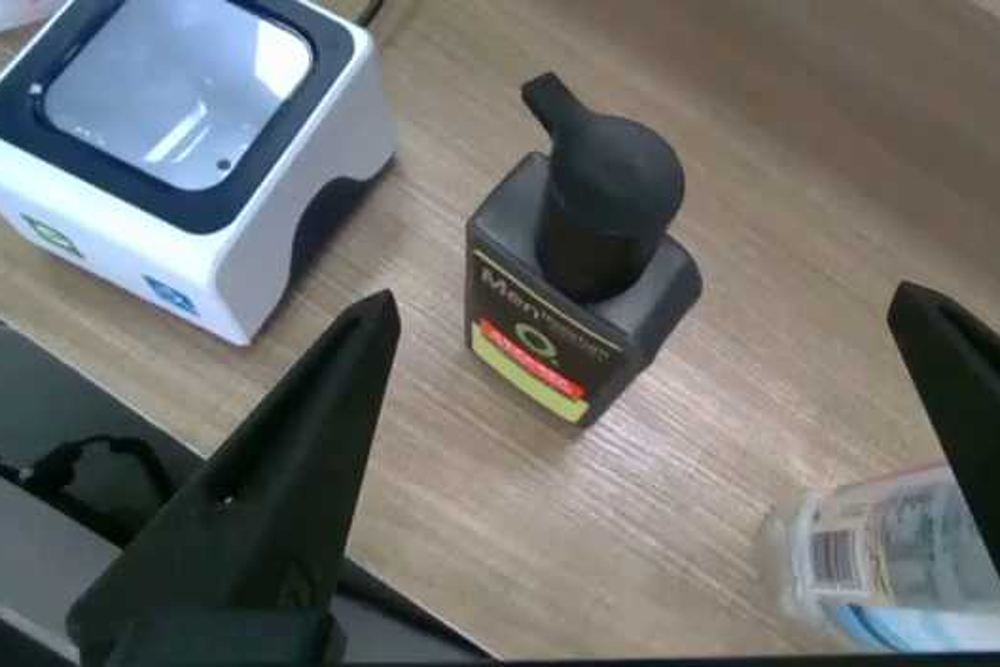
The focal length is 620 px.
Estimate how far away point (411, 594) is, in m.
0.227
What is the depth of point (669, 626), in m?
0.241
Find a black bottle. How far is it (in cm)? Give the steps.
Pixel: (584, 281)
Edges: (483, 203), (681, 315)
Apparent size = sqrt((681 - 483)**2 + (315 - 203)**2) = 227 px
Physical size ~ 6.2 cm
Distance from the camera = focal length * physical size / apparent size = 620 * 6.2 / 227 = 16.9 cm
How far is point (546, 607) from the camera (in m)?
0.235
